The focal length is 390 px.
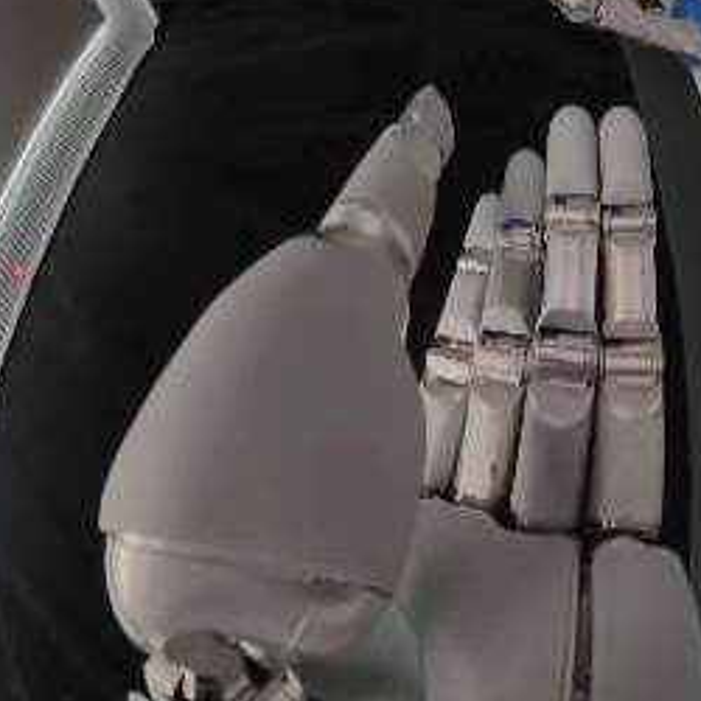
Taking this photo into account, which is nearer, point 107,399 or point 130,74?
point 107,399

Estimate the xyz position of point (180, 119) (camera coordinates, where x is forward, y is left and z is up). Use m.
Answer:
(1.160, 0.599, 0.618)

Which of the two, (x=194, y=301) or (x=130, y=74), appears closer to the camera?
(x=194, y=301)

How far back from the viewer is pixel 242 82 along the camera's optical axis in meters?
1.115

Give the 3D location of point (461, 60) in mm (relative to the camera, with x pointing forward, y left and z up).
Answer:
(854, -286, 599)

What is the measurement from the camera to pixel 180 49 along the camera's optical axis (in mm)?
1311

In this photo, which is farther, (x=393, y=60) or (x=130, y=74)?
(x=130, y=74)

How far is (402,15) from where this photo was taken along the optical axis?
3.223 ft

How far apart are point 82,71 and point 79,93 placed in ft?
0.236

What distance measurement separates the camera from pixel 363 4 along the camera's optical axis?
3.453 feet

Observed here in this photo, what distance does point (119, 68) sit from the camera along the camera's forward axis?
127.4 cm

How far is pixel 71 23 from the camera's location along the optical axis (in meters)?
0.999

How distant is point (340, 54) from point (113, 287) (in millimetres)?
891

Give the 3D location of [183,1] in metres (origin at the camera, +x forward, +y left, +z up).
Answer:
(1.343, 0.783, 1.217)

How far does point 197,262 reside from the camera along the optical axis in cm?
95.8

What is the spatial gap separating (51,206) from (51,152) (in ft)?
0.542

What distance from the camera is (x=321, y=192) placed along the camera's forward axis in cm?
89.8

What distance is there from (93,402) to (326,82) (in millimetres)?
987

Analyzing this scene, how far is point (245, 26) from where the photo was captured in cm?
121.4

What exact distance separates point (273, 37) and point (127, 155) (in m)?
0.634

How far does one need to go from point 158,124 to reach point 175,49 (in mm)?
394
